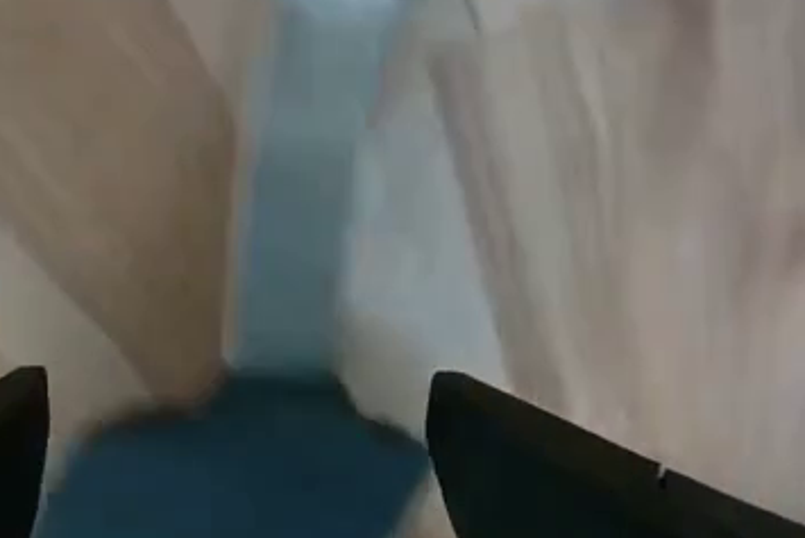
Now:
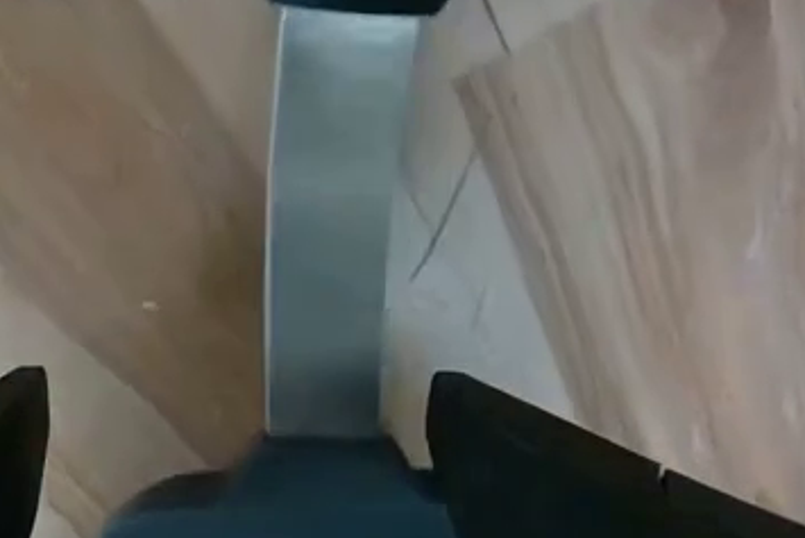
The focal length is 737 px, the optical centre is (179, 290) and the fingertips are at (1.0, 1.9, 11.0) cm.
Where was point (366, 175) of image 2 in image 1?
[337, 134]
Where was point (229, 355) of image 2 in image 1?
[190, 291]
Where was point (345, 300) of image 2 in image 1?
[311, 254]
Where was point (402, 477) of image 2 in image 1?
[354, 420]
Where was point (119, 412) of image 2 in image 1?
[84, 348]
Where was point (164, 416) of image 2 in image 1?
[121, 351]
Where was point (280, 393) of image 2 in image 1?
[244, 339]
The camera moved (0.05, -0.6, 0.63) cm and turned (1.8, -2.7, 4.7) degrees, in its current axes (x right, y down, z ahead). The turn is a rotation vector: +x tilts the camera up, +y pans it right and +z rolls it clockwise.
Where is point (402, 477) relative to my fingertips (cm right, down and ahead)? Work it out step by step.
Same point in image 1: (354, 420)
Lens distortion: small
With the camera's turn undone = (354, 420) rotated by (-1.8, 2.7, -4.7) degrees = (404, 429)
Shift in y = 429 - 477 = -48 px
Pixels from centre = 429 - 290 = 139 px
Depth = (focal length * move down - pixels from centre * move ahead) / shift = (737 * (-0.6) - 139 * 0.63) / (-48) = (-442.2 - 87.57) / (-48) = -529.77 / (-48) = 11.0 cm
Right of the camera = (x - centre x) * depth / focal length = (402 - 179) * 11.0 / 737 = 3.3 cm
Down from the camera = (y - centre y) * depth / focal length = (477 - 290) * 11.0 / 737 = 2.8 cm
From the fingertips = (right, down, depth) - fingertips = (3.3, 2.8, 11.0) - (1.0, 1.9, 11.0) = (2.3, 0.9, 0.0) cm
Would the fingertips close on that exact spot? maybe
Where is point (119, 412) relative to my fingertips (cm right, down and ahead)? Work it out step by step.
Same point in image 1: (84, 348)
Lens distortion: small
With the camera's turn undone = (84, 348) rotated by (-1.8, 2.7, -4.7) degrees = (125, 377)
Shift in y = 377 - 412 = -35 px
Pixels from centre = 377 - 290 = 87 px
Depth = (focal length * move down - pixels from centre * move ahead) / shift = (737 * (-0.6) - 87 * 0.63) / (-35) = (-442.2 - 54.81) / (-35) = -497.01 / (-35) = 14.2 cm
Right of the camera = (x - centre x) * depth / focal length = (119 - 179) * 14.2 / 737 = -1.2 cm
Down from the camera = (y - centre y) * depth / focal length = (412 - 290) * 14.2 / 737 = 2.4 cm
From the fingertips = (right, down, depth) - fingertips = (-1.2, 2.4, 14.2) - (1.0, 1.9, 11.0) = (-2.2, 0.5, 3.2) cm
Would the fingertips close on that exact spot? no
